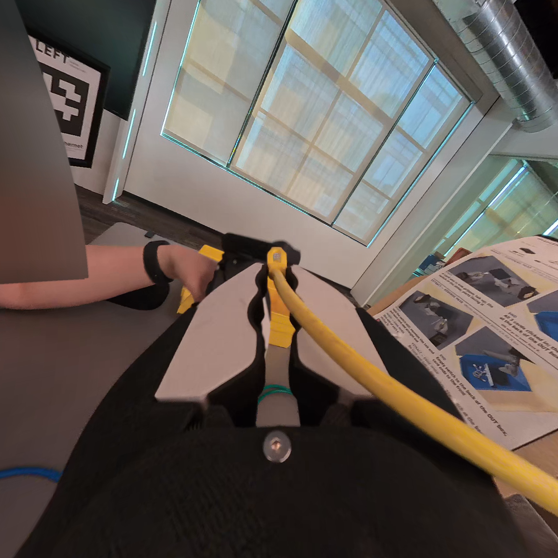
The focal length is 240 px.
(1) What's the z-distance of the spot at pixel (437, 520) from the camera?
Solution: 40 millimeters
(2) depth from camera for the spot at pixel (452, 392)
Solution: 357 millimeters
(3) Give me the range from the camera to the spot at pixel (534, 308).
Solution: 358 millimeters
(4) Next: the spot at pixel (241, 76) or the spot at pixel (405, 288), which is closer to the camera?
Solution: the spot at pixel (405, 288)
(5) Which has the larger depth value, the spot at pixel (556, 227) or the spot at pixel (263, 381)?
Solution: the spot at pixel (556, 227)
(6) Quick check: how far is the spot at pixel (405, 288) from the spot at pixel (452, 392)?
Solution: 224 millimeters
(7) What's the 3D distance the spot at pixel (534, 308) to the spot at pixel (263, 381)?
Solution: 483 millimeters
